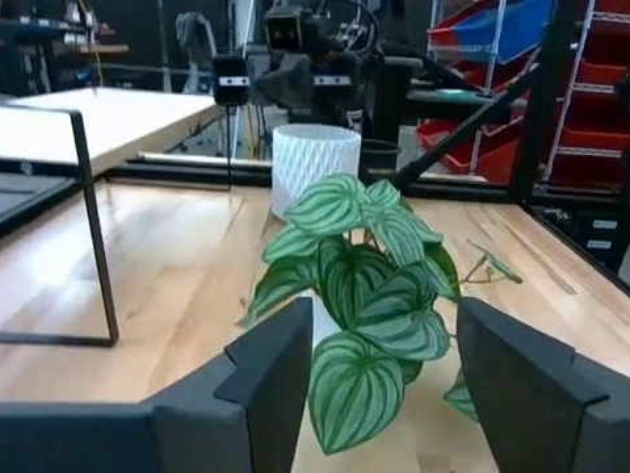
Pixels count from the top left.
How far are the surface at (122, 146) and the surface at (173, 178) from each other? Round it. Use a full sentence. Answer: From the surface at (122, 146) to the surface at (173, 178) it is 45 centimeters.
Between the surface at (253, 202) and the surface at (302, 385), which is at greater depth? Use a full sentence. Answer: Between the surface at (253, 202) and the surface at (302, 385), the greater distance from the camera belongs to the surface at (253, 202).
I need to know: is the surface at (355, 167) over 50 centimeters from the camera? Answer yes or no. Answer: Yes
